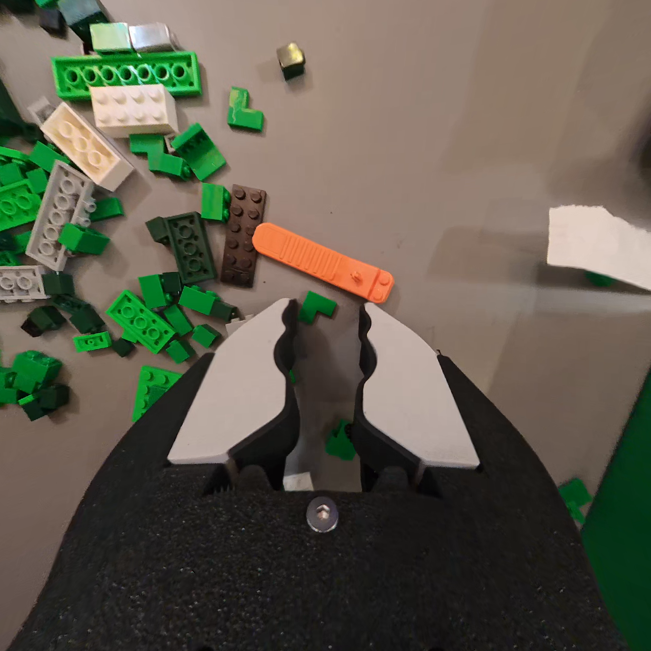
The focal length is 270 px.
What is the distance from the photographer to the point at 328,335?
149 millimetres

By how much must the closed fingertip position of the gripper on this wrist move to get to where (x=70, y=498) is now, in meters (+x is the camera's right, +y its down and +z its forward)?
(-0.148, 0.110, 0.014)

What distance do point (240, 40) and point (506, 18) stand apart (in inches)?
4.95

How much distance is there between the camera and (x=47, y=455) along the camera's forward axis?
15.4cm

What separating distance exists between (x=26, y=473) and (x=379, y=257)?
0.759 ft

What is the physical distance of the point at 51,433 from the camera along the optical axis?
0.152 meters

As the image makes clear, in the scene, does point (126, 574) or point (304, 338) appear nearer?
point (126, 574)

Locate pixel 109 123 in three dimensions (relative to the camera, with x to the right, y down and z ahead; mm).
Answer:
(-97, -91, 122)

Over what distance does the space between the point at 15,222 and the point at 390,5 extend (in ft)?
0.676

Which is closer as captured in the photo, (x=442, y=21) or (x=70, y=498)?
(x=442, y=21)

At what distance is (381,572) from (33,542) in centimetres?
23.3

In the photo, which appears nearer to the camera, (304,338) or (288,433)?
(288,433)

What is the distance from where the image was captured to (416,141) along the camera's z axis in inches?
5.36

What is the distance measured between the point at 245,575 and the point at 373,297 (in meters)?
0.113

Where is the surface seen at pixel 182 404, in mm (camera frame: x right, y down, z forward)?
(-39, 22, 74)

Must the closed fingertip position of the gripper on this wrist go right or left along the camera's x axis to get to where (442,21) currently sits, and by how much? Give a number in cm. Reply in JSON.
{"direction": "right", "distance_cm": 5.5}

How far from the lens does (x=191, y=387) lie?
0.080m

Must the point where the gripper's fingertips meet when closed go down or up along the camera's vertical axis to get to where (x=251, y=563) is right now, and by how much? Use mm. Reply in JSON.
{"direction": "down", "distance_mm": 48}

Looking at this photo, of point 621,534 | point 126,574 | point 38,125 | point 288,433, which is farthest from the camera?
point 621,534

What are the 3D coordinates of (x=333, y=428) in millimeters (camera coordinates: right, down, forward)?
(5, 59, 156)

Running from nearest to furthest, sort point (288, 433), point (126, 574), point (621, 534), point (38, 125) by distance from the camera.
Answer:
1. point (126, 574)
2. point (288, 433)
3. point (38, 125)
4. point (621, 534)

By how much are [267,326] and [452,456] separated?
0.243 feet

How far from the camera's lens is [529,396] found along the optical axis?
15.6 cm

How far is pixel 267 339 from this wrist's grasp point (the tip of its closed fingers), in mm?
52

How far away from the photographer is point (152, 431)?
0.221 feet

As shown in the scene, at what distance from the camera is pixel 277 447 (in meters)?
0.071

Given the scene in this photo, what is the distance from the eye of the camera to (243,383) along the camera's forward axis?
0.266 feet
